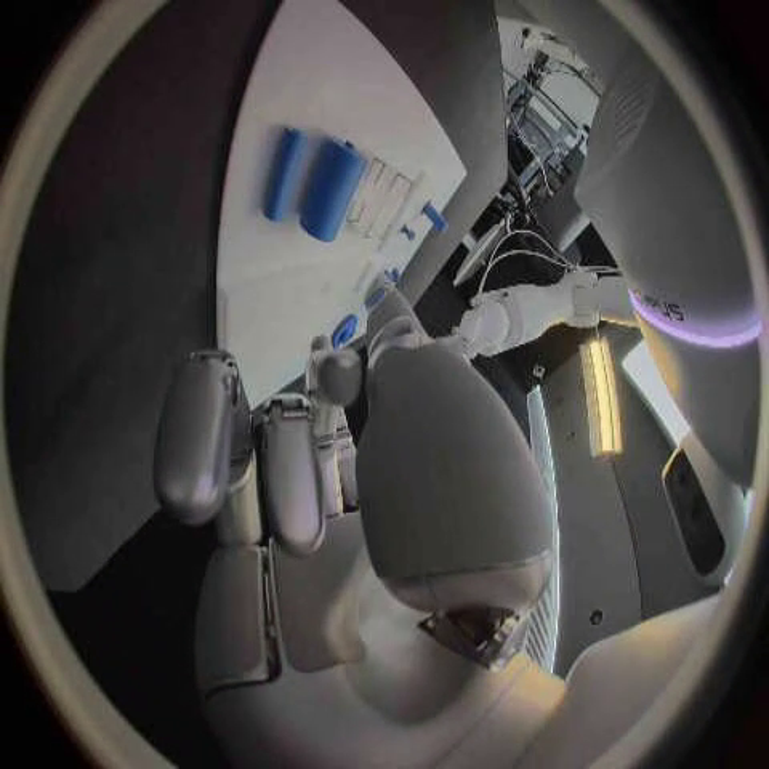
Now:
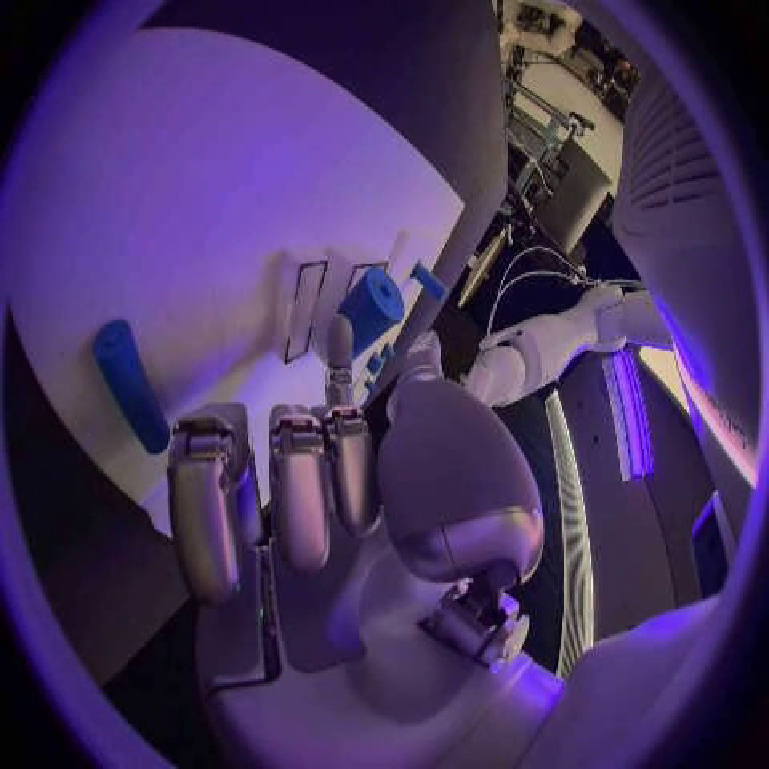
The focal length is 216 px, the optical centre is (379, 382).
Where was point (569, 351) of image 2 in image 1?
[548, 319]
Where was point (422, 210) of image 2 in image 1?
[434, 164]
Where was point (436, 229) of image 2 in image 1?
[442, 185]
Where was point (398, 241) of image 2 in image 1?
[415, 180]
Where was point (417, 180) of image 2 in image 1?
[434, 140]
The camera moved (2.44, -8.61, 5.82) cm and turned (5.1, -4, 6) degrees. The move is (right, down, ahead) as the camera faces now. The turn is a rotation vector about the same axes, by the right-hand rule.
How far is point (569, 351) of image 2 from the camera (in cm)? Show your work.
Match in image 1: (548, 319)
Lens distortion: too large to triangulate
Depth ≈ 34.2 cm
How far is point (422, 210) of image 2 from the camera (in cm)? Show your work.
Match in image 1: (434, 164)
Lens distortion: too large to triangulate
Depth ≈ 18.8 cm
